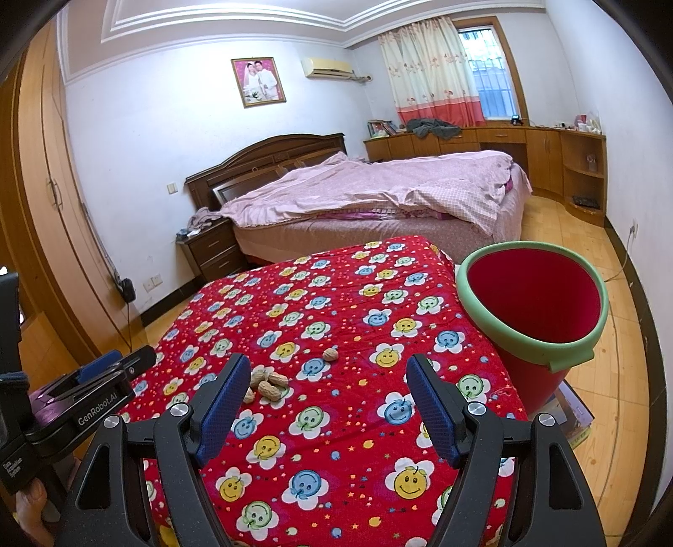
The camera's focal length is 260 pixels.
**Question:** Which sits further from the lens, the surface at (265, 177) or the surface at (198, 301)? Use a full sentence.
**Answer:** Ranking the surface at (198, 301) and the surface at (265, 177) by depth, the farther comes out as the surface at (265, 177).

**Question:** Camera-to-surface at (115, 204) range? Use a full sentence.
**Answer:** The surface at (115, 204) has a depth from the camera of 4.9 feet.

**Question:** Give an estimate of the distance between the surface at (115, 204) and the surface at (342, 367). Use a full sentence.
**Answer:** The surface at (115, 204) and the surface at (342, 367) sit about 7.4 feet from each other.

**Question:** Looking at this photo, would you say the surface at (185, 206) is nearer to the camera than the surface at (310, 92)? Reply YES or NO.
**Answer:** YES

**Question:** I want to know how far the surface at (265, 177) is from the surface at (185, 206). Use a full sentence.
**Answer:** The distance from the surface at (265, 177) to the surface at (185, 206) is 2.7 feet.

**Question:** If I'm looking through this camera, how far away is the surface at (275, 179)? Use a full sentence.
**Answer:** Along the camera's viewing axis, the surface at (275, 179) is 7.9 feet out.

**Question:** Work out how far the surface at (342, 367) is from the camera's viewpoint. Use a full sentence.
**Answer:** The depth of the surface at (342, 367) is 0.9 feet.

